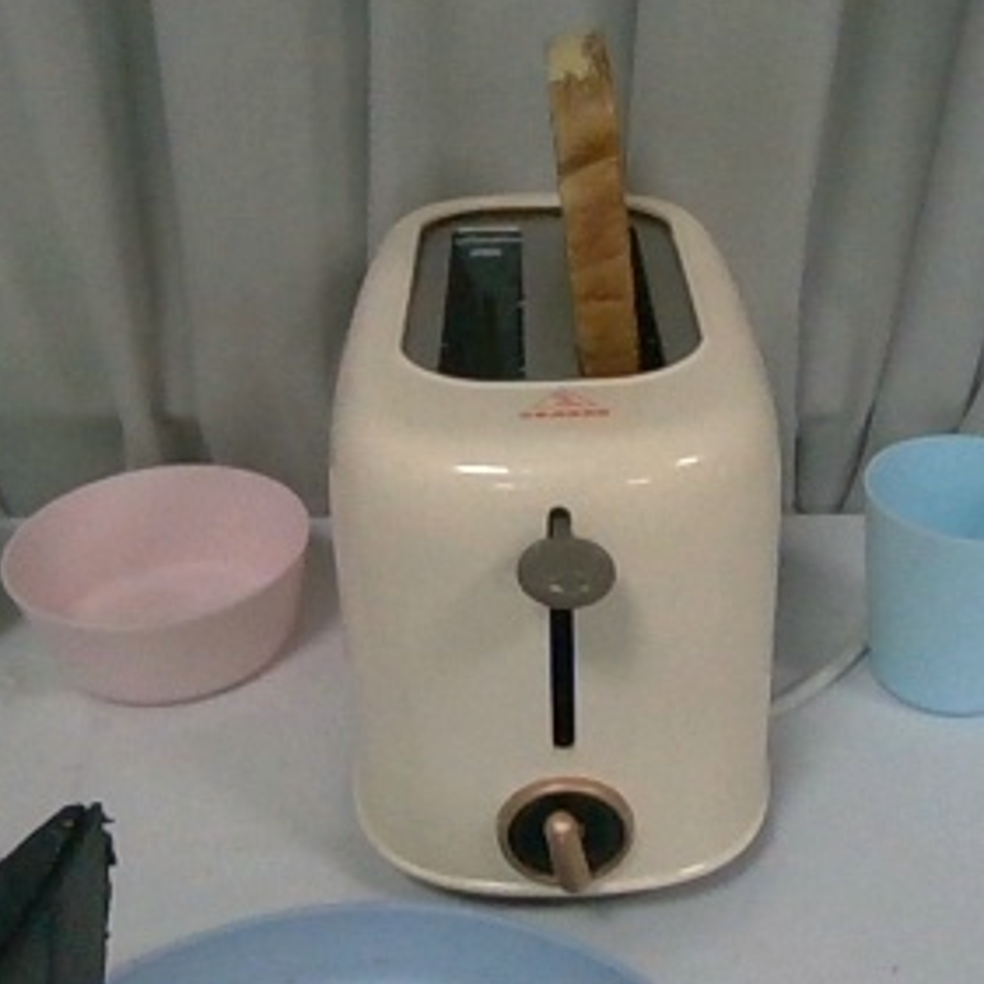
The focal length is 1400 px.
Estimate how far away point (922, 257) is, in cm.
53.6
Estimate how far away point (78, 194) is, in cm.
52.1
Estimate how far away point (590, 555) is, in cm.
34.7
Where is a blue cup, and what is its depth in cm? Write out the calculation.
Position in the image: (978, 597)
Edges: (976, 439), (976, 712)
Size in the image = 712 - 439 = 273 px
True size: about 10.0 cm
Distance = focal length * true size / size in the image = 1400 * 10.0 / 273 = 51.3 cm
